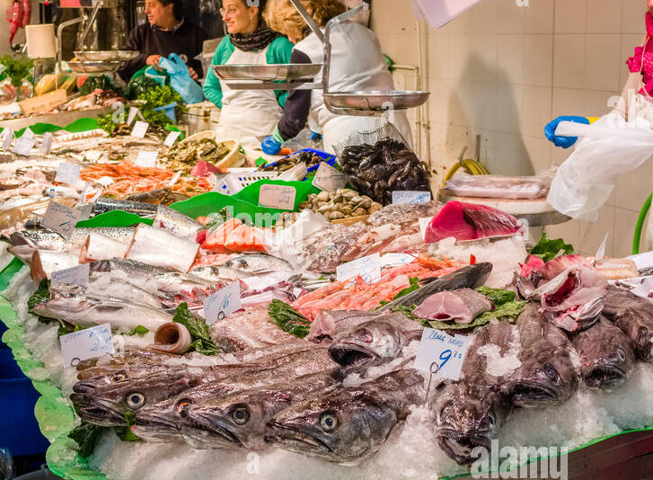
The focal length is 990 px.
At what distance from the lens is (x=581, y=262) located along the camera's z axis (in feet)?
10.0

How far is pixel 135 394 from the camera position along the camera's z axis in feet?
7.24

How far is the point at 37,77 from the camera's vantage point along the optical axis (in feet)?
37.2

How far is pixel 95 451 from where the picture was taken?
2296 millimetres

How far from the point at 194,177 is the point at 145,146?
1490 millimetres

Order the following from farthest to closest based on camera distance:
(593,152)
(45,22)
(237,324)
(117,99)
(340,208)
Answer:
(45,22) → (117,99) → (340,208) → (593,152) → (237,324)

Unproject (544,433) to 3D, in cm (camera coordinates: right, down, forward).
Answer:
(50, 45, 230)

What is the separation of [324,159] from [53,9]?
1035 centimetres

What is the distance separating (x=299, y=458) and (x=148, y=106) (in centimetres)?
580

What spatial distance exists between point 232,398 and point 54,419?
651mm

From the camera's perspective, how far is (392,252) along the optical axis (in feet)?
11.9

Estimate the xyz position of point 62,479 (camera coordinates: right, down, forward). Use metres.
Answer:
(-0.95, 0.86, 3.46)

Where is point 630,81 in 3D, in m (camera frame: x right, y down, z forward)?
(1.26, -0.66, 4.24)

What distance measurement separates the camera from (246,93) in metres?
6.65

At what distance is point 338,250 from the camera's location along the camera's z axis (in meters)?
3.77

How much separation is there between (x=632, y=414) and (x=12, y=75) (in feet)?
32.4

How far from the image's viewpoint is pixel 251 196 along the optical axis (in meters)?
4.66

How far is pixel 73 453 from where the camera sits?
2.30 metres

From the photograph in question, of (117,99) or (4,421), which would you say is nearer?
(4,421)

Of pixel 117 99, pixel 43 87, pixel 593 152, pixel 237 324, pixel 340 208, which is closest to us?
pixel 237 324

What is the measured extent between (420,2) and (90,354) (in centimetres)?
279

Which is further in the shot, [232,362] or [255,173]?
[255,173]

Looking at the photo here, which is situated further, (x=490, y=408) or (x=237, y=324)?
(x=237, y=324)
